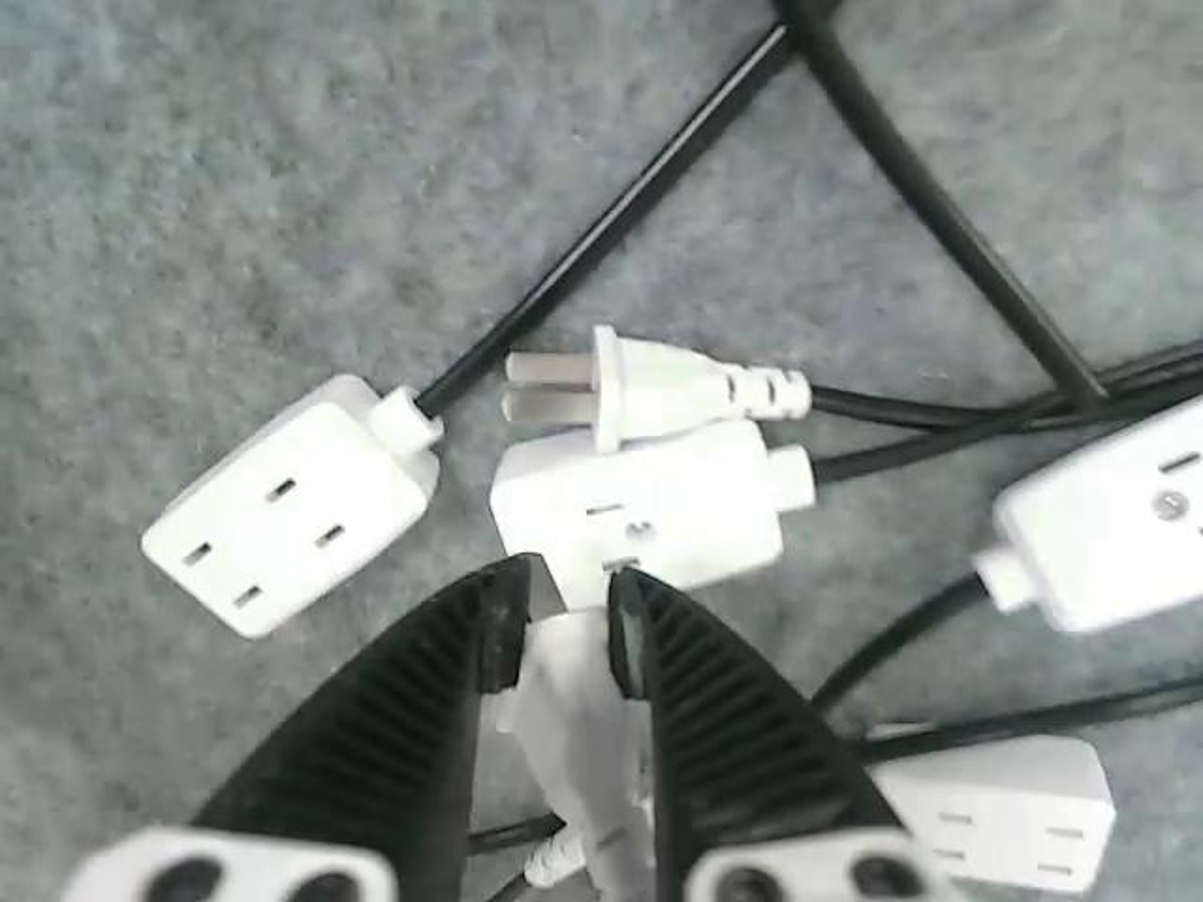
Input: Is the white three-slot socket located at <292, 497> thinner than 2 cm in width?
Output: No
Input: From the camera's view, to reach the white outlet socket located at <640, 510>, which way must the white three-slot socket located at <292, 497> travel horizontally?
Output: Right
